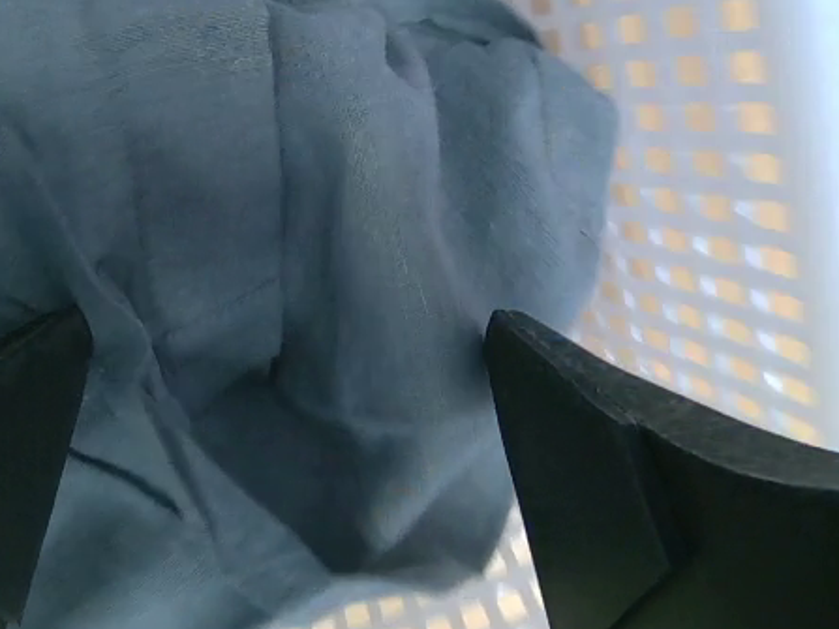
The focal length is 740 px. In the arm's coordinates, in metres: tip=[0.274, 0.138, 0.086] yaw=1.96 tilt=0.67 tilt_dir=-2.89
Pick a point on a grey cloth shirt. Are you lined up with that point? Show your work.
Grey cloth shirt: at (15, 91)
Where the gripper would land if lowered straight down: (285, 324)
Error right in the picture ~ -0.047 m
Error up in the picture ~ 0.049 m
Picture right, in the arm's axes = (cos(yaw), sin(yaw)) = (cos(1.96), sin(1.96)) = (-0.379, 0.925)
Picture up, in the arm's axes = (-sin(yaw), cos(yaw)) = (-0.925, -0.379)
Move = error right * picture right + error up * picture up = -0.047 * (-0.379, 0.925) + 0.049 * (-0.925, -0.379) = (-0.028, -0.062) m
Target = tip + move = (0.274, 0.138) + (-0.028, -0.062) = (0.246, 0.076) m
Length of the move = sqrt((-0.028)**2 + (-0.062)**2) = 0.068 m
Lined up (within 0.02 m)? 0.068 >= 0.02, so no
